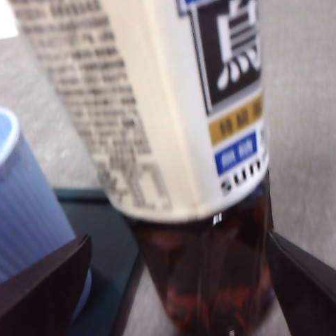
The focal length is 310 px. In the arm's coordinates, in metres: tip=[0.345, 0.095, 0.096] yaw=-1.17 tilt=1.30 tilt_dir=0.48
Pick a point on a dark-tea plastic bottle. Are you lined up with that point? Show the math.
Dark-tea plastic bottle: at (179, 140)
Where the gripper would land if lowered straight down: (193, 275)
Offset right in the picture ≈ 0.014 m (as if seen from straight overhead; perspective puts the point's pixel left of the landing spot)
Offset up in the picture ≈ -0.009 m (as if seen from straight overhead; perspective puts the point's pixel above the landing spot)
Picture right, in the arm's axes = (cos(yaw), sin(yaw)) = (cos(-1.17), sin(-1.17)) = (0.390, -0.921)
Picture up, in the arm's axes = (-sin(yaw), cos(yaw)) = (0.921, 0.390)
Move = offset right × picture right + offset up × picture up = 0.014 × (0.390, -0.921) + (-0.009) × (0.921, 0.390) = (-0.003, -0.016) m
New position = tip + move = (0.345, 0.095) + (-0.003, -0.016) = (0.342, 0.079) m
Distance to move = √((-0.003)² + (-0.016)²) = 0.016 m
Lined up (within 0.02 m)? 0.016 < 0.02, so yes
